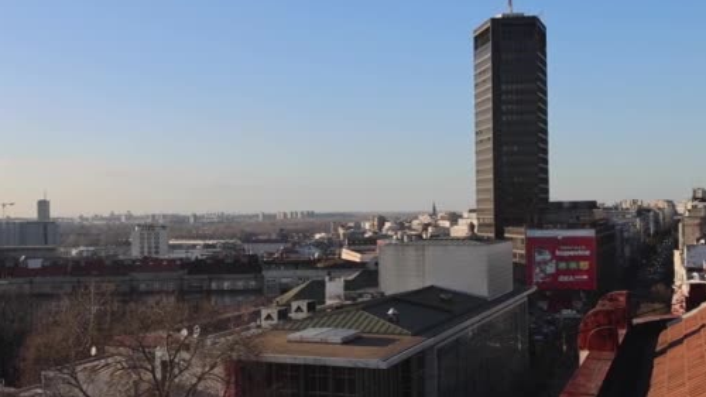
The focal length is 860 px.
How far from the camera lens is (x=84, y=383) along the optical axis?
34765mm

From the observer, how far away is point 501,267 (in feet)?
206

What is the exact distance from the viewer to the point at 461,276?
2317 inches

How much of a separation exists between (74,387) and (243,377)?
6616 millimetres

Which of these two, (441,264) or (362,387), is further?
(441,264)

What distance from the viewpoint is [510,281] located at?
2586 inches

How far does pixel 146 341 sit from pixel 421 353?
13174 mm

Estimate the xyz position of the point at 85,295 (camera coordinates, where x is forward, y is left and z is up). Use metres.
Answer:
(72.71, 22.74, -8.29)

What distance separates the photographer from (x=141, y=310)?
1632 inches

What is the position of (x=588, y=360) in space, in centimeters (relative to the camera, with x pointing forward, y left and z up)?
(2069, -560, -387)

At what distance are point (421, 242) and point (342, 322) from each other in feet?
59.0

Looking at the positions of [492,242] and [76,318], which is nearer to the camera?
[76,318]

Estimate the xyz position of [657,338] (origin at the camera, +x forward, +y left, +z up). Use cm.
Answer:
(2514, -879, -404)

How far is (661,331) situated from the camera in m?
26.0

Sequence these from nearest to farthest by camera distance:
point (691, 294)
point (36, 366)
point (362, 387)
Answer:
1. point (691, 294)
2. point (362, 387)
3. point (36, 366)

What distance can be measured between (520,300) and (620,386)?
4409cm

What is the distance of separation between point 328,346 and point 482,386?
16.7 meters

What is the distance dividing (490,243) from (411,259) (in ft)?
18.3

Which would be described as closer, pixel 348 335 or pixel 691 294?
pixel 691 294

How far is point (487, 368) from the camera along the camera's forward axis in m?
53.1

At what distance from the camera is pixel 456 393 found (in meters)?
46.4

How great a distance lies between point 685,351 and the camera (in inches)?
791

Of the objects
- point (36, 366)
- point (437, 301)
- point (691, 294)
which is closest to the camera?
point (691, 294)
